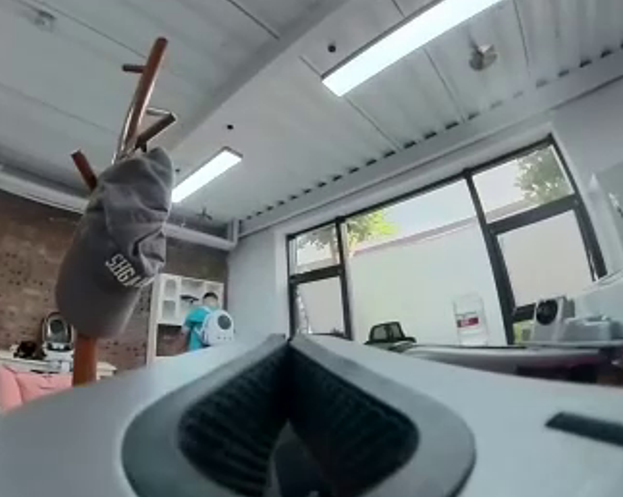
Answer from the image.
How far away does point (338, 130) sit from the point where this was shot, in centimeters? approximately 255.3 centimeters
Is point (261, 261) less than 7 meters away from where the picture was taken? yep
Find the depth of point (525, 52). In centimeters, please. approximately 170.8 centimeters
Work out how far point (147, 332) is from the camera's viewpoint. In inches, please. approximately 135.5 inches
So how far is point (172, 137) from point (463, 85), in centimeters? approximately 266.7 centimeters
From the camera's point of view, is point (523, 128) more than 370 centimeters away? nope
